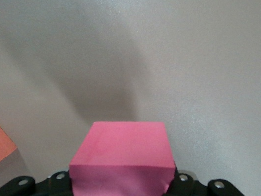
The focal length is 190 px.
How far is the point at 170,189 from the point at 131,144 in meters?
0.042

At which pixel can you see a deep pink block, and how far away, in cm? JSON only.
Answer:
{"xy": [120, 160], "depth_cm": 11.7}

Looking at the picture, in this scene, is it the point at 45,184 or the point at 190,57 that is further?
the point at 190,57

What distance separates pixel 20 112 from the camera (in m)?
0.245

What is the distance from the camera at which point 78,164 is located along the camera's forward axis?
4.50 inches

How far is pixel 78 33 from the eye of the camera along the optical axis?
218mm

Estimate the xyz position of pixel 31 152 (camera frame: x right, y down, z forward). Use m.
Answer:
(-0.130, 0.072, 0.258)

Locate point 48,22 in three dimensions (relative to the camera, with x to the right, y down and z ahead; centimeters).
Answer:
(-9.3, -8.6, 21.7)

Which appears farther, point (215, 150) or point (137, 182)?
point (215, 150)

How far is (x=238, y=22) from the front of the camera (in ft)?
0.678

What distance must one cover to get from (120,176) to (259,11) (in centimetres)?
22.6

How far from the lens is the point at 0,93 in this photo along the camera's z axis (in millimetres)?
240

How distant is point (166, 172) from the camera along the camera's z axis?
11.1 centimetres

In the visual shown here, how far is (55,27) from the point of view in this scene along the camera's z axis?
0.716 ft

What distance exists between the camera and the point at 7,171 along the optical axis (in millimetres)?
266

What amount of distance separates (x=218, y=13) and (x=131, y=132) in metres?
0.165

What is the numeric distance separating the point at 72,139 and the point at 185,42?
0.603 feet

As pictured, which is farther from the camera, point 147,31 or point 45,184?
point 147,31
